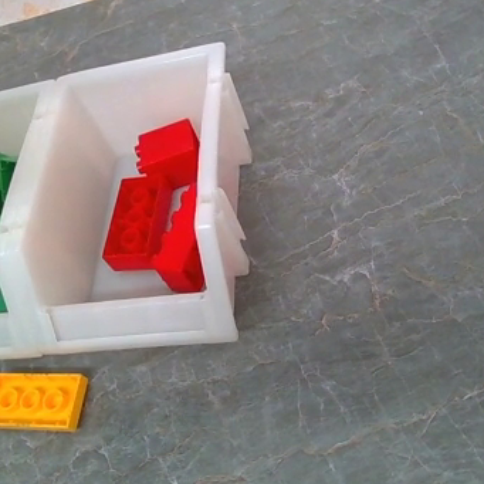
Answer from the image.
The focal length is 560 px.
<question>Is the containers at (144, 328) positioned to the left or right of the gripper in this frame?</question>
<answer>left</answer>
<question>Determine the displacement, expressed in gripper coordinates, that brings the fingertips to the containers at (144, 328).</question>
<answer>left: 5.3 cm, down: 9.8 cm and forward: 18.4 cm</answer>
